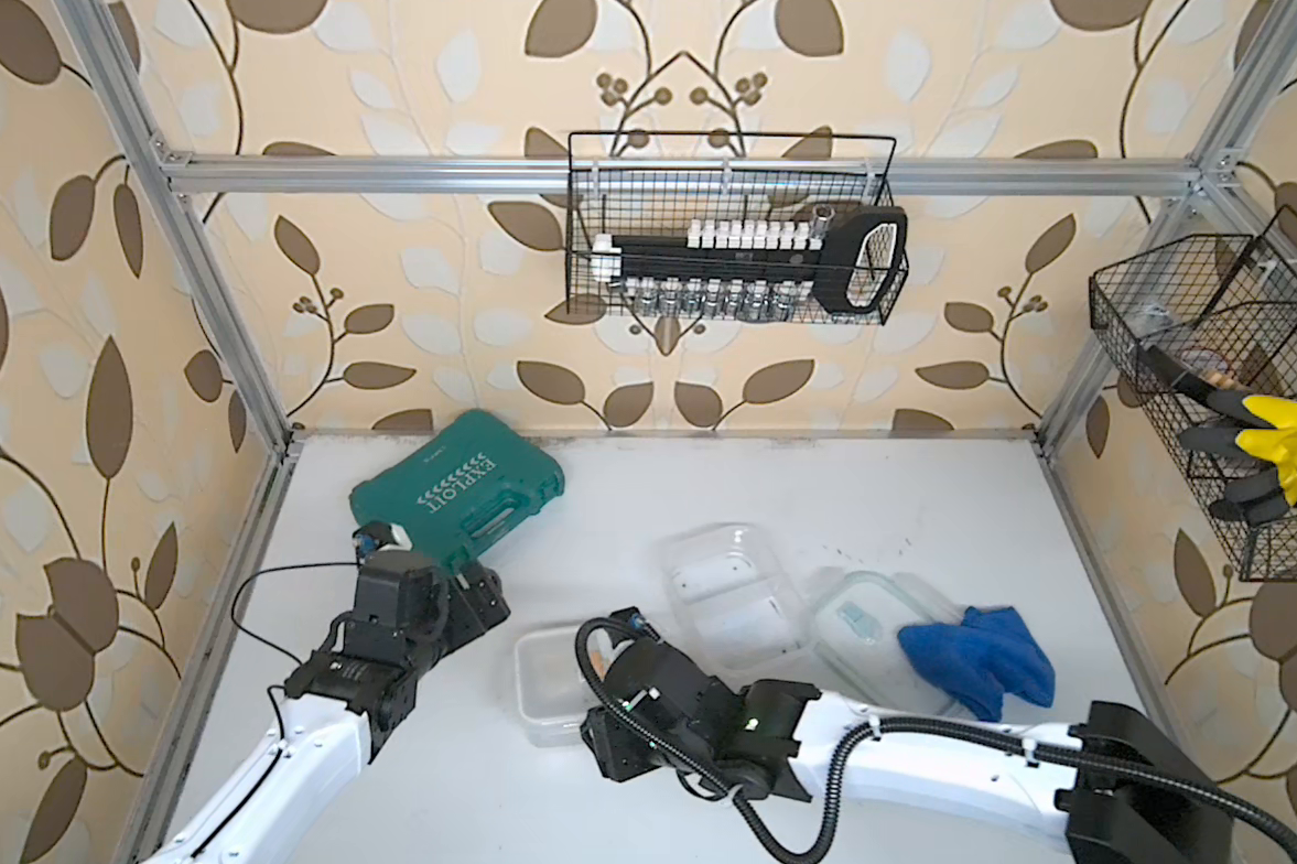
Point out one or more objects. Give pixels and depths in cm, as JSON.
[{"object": "black socket set holder", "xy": [723, 266], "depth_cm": 86.4}, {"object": "back black wire basket", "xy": [745, 228], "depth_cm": 82.7}]
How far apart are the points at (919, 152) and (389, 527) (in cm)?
72.6
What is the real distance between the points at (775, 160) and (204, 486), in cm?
83.3
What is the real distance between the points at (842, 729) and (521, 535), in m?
0.64
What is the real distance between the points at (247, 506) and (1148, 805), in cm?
114.3
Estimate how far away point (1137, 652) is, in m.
1.04
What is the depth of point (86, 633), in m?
0.83
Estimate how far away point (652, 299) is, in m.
0.89
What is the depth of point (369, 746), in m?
0.59
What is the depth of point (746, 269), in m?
0.87
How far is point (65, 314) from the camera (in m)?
0.81
